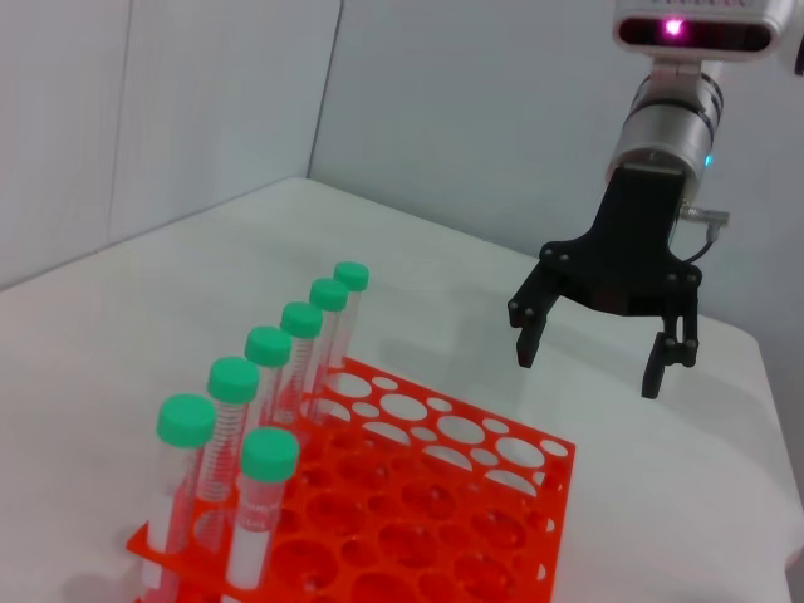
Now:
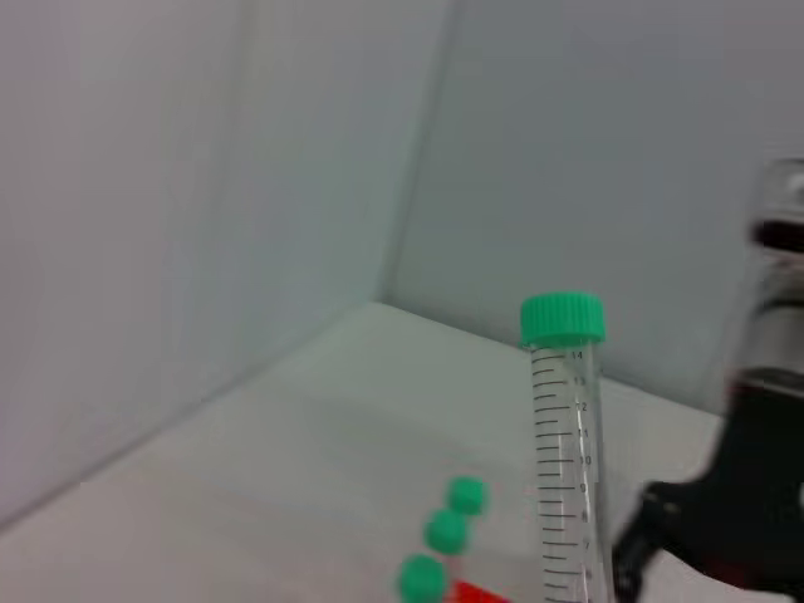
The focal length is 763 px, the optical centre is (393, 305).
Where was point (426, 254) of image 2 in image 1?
[346, 128]
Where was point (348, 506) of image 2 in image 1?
[254, 323]
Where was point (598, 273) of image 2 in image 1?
[505, 147]
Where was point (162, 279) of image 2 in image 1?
[74, 98]
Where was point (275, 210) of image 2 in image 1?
[188, 52]
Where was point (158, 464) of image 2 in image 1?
[74, 280]
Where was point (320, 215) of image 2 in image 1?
[236, 68]
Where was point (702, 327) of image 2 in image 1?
[596, 199]
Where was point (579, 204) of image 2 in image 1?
[489, 79]
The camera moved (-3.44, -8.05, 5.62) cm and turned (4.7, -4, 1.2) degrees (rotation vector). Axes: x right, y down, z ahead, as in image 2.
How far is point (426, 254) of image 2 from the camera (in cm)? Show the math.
Match in image 1: (346, 128)
Lens distortion: small
Without the rotation = (346, 128) rotated by (-4.7, 4, -1.2) degrees = (397, 194)
Disparity in y = 194 - 254 = -60 px
Pixels from centre = 194 - 305 = -111 px
Depth = (focal length · move down - pixels from centre · move ahead) / disparity = (763 · (-8.05) - (-111) · 5.62) / (-60) = (-6142.15 - (-623.82)) / (-60) = -5518.33 / (-60) = 92.0 cm
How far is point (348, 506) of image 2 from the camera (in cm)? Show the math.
Match in image 1: (254, 323)
Lens distortion: small
Without the rotation = (254, 323) rotated by (-4.7, 4, -1.2) degrees = (309, 388)
Disparity in y = 388 - 506 = -118 px
Pixels from centre = 388 - 305 = 83 px
Depth = (focal length · move down - pixels from centre · move ahead) / disparity = (763 · (-8.05) - 83 · 5.62) / (-118) = (-6142.15 - 466.46) / (-118) = -6608.61 / (-118) = 56.0 cm
